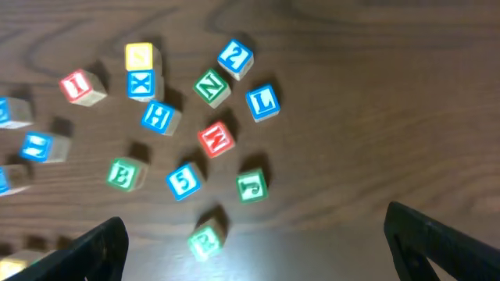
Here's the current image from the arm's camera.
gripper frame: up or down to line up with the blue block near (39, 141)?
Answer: In the tool frame, the vertical direction toward the blue block near (39, 141) is down.
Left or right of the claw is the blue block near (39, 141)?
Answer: For alignment with the blue block near (39, 141), the direction of travel is left.
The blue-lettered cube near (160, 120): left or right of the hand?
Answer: In the photo, the blue-lettered cube near (160, 120) is found to the left of the gripper.
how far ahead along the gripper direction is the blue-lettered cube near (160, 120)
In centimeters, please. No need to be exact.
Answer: The fingertips would draw level with the blue-lettered cube near (160, 120) after a forward move of 19 centimeters.
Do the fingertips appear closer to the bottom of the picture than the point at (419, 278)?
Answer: No.
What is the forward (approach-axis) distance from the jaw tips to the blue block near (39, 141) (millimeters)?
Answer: Projected onto the approach axis, the distance from the fingertips to the blue block near (39, 141) comes to 185 millimeters.
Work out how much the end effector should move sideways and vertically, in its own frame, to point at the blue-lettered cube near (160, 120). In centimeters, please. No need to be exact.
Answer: The in-plane displacement from the gripper axis to the blue-lettered cube near (160, 120) amounts to 10 centimeters left and 3 centimeters down.
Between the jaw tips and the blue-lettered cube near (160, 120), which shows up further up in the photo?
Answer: The blue-lettered cube near (160, 120) is further up in the photo.
